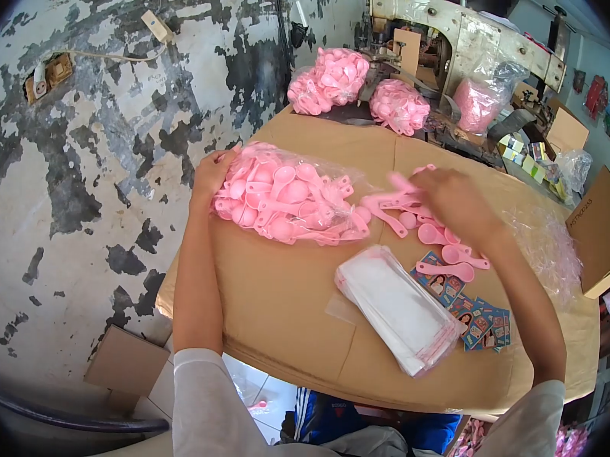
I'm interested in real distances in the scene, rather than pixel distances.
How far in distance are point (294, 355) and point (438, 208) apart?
27.1 cm

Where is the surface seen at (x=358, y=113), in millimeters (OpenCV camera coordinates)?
(157, -331, 608)

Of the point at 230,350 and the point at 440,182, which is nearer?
the point at 440,182

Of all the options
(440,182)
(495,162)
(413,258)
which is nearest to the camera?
(440,182)

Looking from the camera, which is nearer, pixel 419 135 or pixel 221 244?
pixel 221 244

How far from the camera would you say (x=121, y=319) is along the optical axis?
2.337 ft

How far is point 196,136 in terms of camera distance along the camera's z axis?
879 mm

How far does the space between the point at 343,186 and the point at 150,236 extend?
2.691 feet

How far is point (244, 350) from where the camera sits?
0.992ft

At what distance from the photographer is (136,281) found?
78.6 centimetres

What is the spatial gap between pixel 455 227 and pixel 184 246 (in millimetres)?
378

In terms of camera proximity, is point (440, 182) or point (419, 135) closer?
point (440, 182)

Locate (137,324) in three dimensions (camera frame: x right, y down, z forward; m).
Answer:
(-0.761, 0.445, 0.799)

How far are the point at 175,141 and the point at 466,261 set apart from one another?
100.2 cm

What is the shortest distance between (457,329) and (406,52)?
2.895 feet

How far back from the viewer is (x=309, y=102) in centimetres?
60.0

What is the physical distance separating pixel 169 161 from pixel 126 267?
0.463 m

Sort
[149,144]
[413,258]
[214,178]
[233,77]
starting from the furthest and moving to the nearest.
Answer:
1. [233,77]
2. [149,144]
3. [214,178]
4. [413,258]

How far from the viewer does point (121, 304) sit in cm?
71.7

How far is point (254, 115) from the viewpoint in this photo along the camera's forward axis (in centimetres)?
118.9

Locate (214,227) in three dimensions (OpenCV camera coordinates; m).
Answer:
(-0.174, -0.002, 0.426)

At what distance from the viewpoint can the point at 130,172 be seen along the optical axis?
63.7cm

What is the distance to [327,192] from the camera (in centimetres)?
41.2
